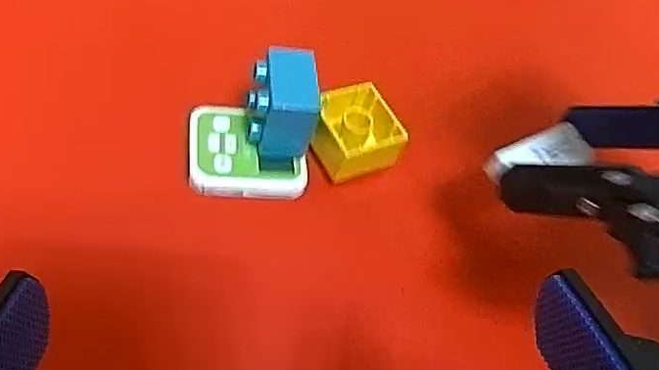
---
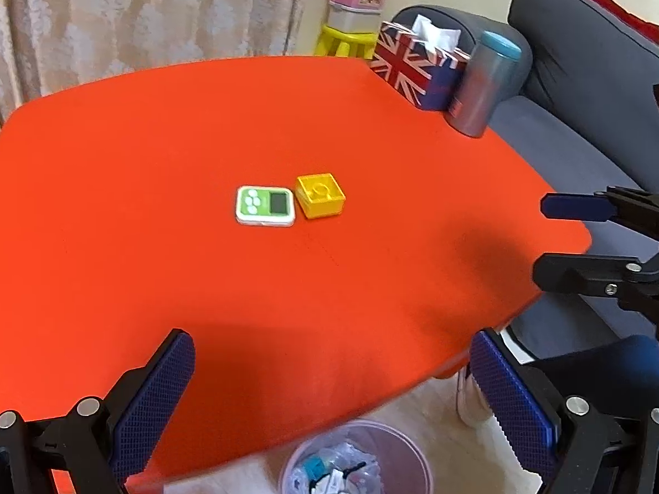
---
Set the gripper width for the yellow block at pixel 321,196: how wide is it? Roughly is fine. roughly 4 centimetres
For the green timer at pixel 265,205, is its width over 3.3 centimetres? yes
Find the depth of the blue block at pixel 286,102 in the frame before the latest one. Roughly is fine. roughly 22 centimetres
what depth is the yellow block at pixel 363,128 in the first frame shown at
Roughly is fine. roughly 25 centimetres
